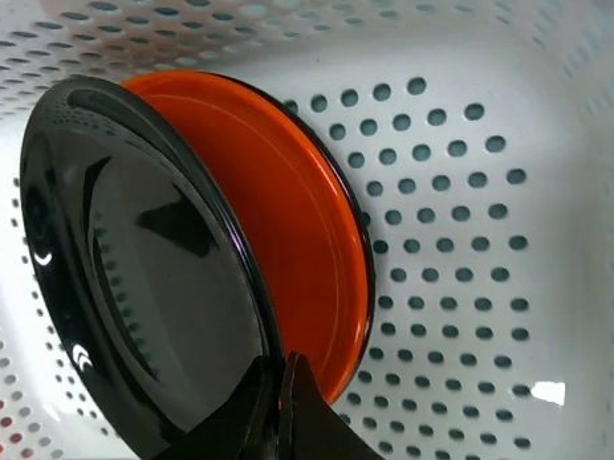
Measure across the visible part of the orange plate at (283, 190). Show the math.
Physical size ~ 10.8 cm
Opposite edges: (195, 72), (362, 346)
Size in the image = sqrt((362 - 195)**2 + (346 - 72)**2) = 321 px
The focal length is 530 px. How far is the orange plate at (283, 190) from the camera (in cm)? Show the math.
Depth = focal length * physical size / size in the image = 530 * 10.8 / 321 = 17.8 cm
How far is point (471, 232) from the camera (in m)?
0.174
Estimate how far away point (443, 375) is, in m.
0.195
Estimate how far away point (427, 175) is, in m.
0.175
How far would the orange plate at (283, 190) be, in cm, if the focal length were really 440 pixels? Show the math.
Depth = focal length * physical size / size in the image = 440 * 10.8 / 321 = 14.8 cm
